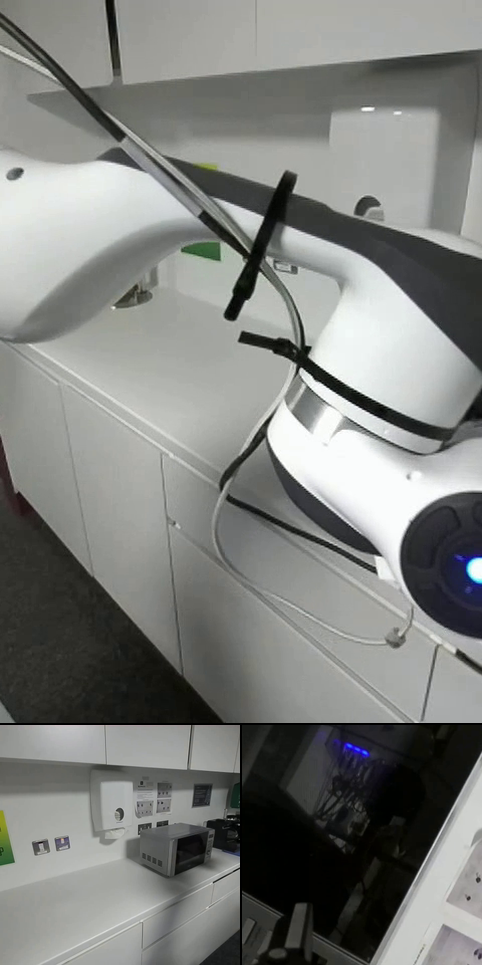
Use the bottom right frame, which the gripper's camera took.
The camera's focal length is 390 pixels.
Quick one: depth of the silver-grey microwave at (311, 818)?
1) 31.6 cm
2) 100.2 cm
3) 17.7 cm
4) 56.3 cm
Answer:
1
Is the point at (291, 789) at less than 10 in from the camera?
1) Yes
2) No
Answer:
2
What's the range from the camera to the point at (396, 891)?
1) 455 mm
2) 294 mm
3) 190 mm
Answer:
2
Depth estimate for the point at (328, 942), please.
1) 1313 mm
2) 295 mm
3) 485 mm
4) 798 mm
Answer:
2
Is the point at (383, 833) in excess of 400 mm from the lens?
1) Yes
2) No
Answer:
2
